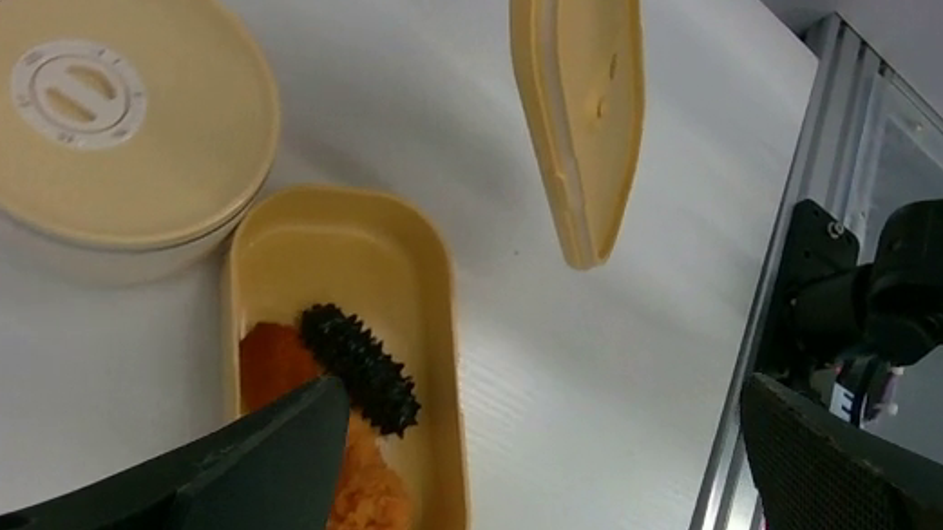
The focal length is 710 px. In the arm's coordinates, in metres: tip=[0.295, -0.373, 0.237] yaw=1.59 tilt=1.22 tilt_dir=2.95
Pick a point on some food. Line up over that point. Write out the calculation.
Food: at (368, 527)
Where the gripper would land: (313, 462)
Error right in the picture ~ 0.018 m
Error up in the picture ~ -0.028 m
Picture right, in the arm's axes = (cos(yaw), sin(yaw)) = (cos(1.59), sin(1.59)) = (-0.019, 1.000)
Picture up, in the arm's axes = (-sin(yaw), cos(yaw)) = (-1.000, -0.019)
Move = error right * picture right + error up * picture up = 0.018 * (-0.019, 1.000) + (-0.028) * (-1.000, -0.019) = (0.028, 0.019) m
Goal = tip + move = (0.295, -0.373) + (0.028, 0.019) = (0.323, -0.354) m
Length of the move = sqrt(0.028**2 + 0.019**2) = 0.034 m
Lined up before moving (within 0.02 m)? 0.034 >= 0.02, so no
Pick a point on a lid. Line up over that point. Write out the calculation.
Lid: at (111, 107)
Where the gripper would land: (313, 462)
Error right in the picture ~ -0.100 m
Error up in the picture ~ 0.119 m
Picture right, in the arm's axes = (cos(yaw), sin(yaw)) = (cos(1.59), sin(1.59)) = (-0.019, 1.000)
Picture up, in the arm's axes = (-sin(yaw), cos(yaw)) = (-1.000, -0.019)
Move = error right * picture right + error up * picture up = -0.100 * (-0.019, 1.000) + 0.119 * (-1.000, -0.019) = (-0.117, -0.102) m
Goal = tip + move = (0.295, -0.373) + (-0.117, -0.102) = (0.178, -0.475) m
Length of the move = sqrt((-0.117)**2 + (-0.102)**2) = 0.155 m
Lined up before moving (within 0.02 m)? 0.155 >= 0.02, so no
